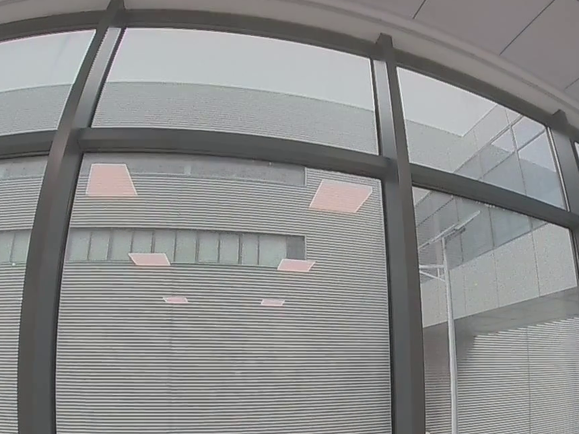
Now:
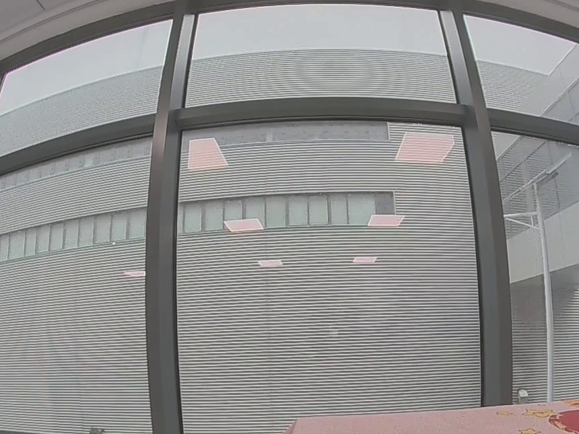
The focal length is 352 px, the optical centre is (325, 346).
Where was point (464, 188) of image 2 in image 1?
[380, 243]
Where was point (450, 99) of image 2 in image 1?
[372, 150]
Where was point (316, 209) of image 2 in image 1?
[227, 248]
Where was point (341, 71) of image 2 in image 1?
[264, 109]
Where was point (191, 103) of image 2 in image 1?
[99, 123]
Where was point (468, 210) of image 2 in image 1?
[383, 267]
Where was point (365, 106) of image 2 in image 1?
[285, 149]
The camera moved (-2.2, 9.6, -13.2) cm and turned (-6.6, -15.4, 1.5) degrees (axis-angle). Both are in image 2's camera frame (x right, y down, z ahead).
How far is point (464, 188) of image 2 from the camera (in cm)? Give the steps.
Match in image 1: (380, 243)
Lens distortion: too large to triangulate
Estimated depth: about 151.4 cm
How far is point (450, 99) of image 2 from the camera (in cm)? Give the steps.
Match in image 1: (372, 150)
Lens distortion: too large to triangulate
Estimated depth: about 149.6 cm
